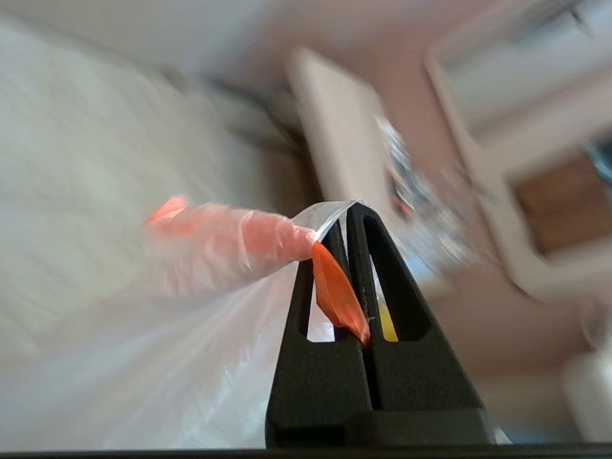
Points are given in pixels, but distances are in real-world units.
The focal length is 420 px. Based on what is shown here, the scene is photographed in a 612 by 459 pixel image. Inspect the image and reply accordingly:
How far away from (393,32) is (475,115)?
1.467 feet

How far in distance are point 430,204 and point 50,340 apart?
0.98 m

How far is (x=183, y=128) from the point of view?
133.6 centimetres

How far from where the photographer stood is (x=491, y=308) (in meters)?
1.12

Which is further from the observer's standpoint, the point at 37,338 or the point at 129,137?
the point at 129,137

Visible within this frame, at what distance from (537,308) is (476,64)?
68.8 centimetres

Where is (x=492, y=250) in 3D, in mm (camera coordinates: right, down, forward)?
(499, 55, 1115)

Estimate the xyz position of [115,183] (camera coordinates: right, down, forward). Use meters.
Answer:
(-0.495, -0.118, 1.075)

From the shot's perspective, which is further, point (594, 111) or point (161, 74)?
point (161, 74)

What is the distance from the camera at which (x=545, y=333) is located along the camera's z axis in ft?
3.38

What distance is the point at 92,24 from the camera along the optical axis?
1091 millimetres

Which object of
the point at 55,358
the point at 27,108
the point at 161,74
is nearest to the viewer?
the point at 55,358

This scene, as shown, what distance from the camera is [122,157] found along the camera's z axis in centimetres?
112.0

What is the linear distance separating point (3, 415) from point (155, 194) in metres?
0.63

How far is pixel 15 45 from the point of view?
102.1 cm

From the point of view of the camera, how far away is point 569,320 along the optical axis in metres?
1.00

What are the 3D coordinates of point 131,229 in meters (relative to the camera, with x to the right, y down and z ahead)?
(-0.447, 0.001, 1.055)

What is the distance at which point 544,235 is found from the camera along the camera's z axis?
40.73 inches

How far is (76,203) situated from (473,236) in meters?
1.02

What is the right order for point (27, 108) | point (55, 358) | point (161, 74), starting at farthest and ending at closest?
point (161, 74)
point (27, 108)
point (55, 358)

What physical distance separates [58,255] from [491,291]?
41.89 inches

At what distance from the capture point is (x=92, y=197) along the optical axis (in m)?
1.01

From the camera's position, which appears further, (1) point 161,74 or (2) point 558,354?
(1) point 161,74
